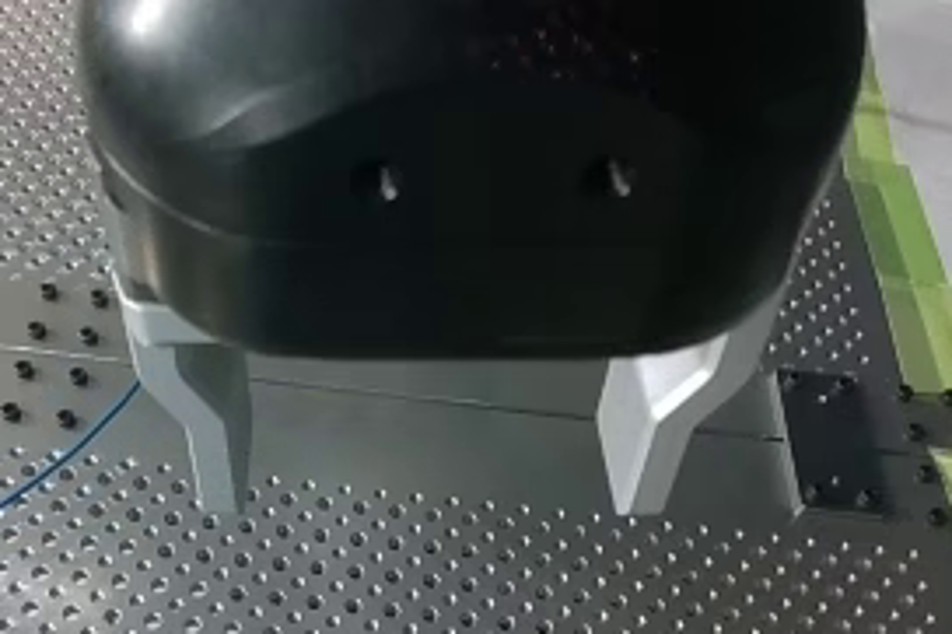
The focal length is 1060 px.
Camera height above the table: 19 inches
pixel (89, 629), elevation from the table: 0 inches
